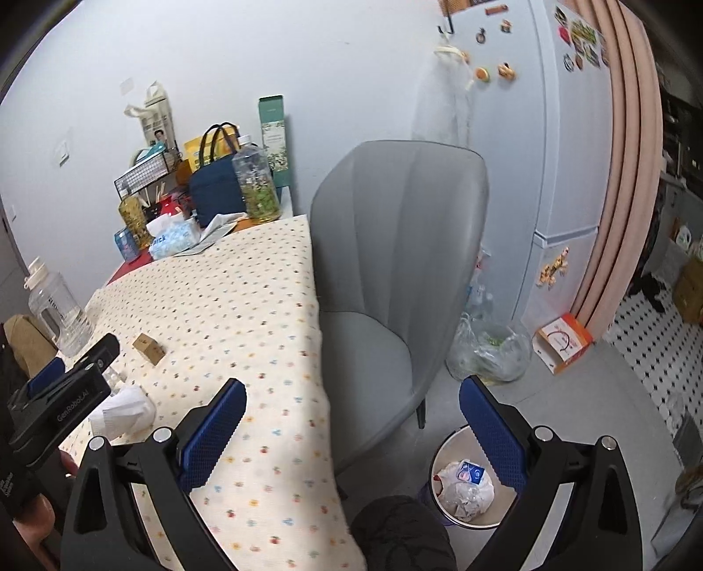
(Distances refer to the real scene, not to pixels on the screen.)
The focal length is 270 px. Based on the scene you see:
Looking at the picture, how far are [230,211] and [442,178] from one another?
555 mm

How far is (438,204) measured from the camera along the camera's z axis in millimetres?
460

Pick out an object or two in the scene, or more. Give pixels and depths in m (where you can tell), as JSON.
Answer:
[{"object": "plastic bag", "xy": [492, 352], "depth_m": 0.880}, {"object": "grey chair", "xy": [396, 272], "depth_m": 0.628}, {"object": "fridge", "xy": [541, 132], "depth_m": 0.536}, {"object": "tissue", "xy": [125, 411]}, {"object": "trash bin", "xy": [462, 483], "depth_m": 0.555}]

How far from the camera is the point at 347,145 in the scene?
93.9cm

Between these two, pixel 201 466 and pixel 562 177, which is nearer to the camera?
pixel 201 466

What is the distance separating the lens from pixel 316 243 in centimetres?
71.5

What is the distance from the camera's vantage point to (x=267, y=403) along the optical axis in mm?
253

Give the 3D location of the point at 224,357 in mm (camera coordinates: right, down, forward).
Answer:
(-160, 71, 308)

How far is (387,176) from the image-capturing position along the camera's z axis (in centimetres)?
57.2

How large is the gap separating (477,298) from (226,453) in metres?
1.065

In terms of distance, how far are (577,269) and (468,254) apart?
92.6 centimetres

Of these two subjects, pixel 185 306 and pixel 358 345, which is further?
pixel 358 345

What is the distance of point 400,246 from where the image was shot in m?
0.593

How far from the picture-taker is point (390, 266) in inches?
25.23

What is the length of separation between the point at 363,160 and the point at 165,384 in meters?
0.624

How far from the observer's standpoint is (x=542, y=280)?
2.672 feet

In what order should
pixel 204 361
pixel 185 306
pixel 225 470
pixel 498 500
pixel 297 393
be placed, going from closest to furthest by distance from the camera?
pixel 225 470, pixel 297 393, pixel 204 361, pixel 185 306, pixel 498 500

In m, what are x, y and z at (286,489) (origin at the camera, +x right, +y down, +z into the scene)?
(-0.055, 0.159, 0.183)
